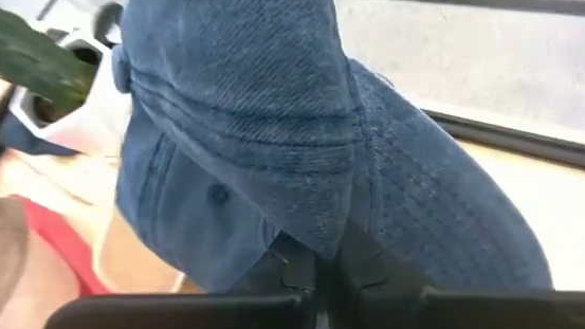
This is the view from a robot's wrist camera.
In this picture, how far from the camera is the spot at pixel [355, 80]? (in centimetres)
9.8
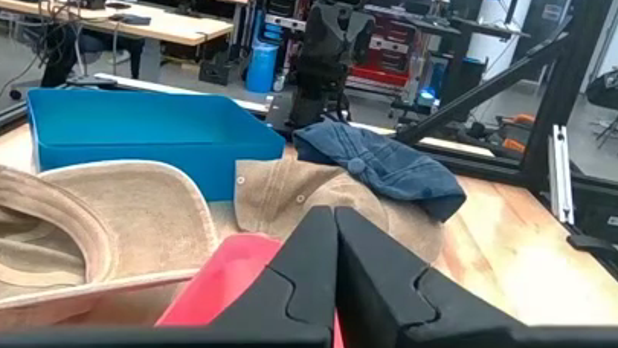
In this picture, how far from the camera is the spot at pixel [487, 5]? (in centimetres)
428.9
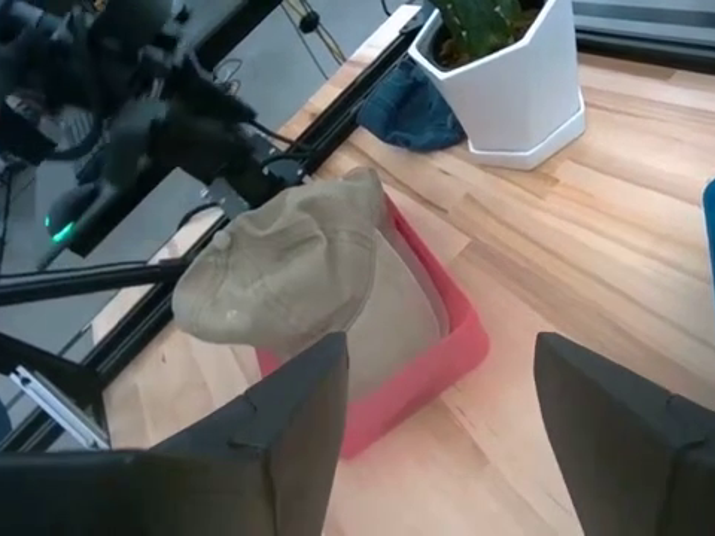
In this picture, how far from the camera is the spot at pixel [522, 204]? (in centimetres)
46.2
